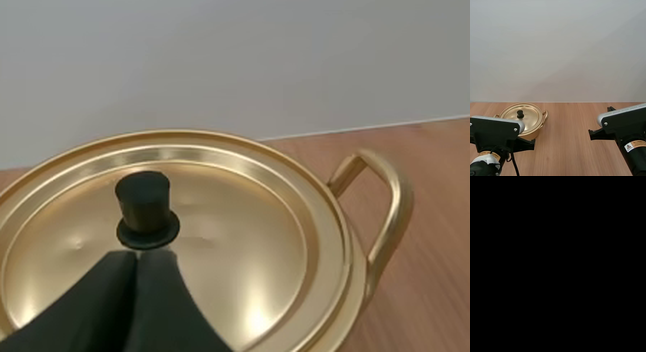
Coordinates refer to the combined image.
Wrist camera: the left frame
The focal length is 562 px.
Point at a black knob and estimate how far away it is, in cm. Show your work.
Pixel: (146, 206)
Endpoints: (122, 212), (172, 210)
Size in pixels = sqrt((172 - 122)**2 + (212 - 210)**2) = 50 px
Physical size ~ 2.1 cm
Distance from the camera = focal length * physical size / size in pixels = 562 * 2.1 / 50 = 23.6 cm
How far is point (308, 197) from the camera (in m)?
0.261
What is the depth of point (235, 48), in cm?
40.9
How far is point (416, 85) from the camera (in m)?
0.437
